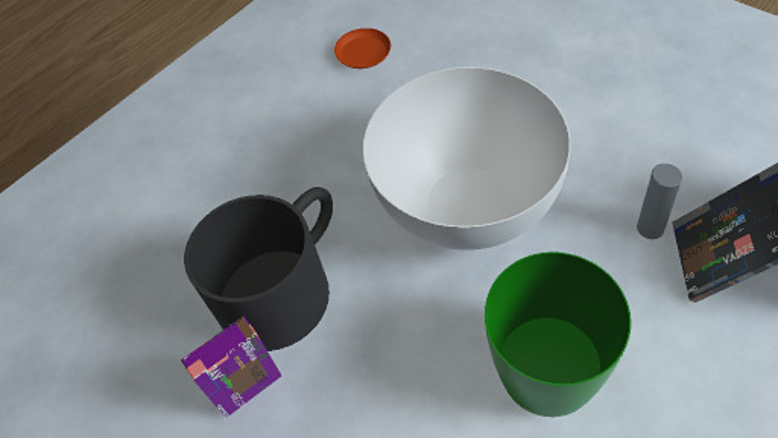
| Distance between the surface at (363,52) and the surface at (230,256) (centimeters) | 26.3 |
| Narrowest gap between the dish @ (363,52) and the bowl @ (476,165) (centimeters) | 11.8 |
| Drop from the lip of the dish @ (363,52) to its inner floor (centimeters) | 0.7 |
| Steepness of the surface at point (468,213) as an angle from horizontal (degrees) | 0 |
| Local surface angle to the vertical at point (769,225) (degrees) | 39 |
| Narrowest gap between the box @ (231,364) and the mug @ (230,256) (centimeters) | 0.5 |
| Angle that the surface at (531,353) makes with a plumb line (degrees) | 90 |
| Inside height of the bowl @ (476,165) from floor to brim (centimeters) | 8.1 |
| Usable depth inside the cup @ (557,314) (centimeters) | 7.7 |
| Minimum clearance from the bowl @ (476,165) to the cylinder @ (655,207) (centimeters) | 6.1 |
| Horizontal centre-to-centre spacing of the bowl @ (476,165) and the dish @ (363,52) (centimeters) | 21.4 |
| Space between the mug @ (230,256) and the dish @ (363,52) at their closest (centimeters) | 18.0 |
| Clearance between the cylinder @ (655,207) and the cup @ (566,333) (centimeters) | 9.3 |
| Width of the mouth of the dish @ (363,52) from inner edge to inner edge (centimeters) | 5.5 |
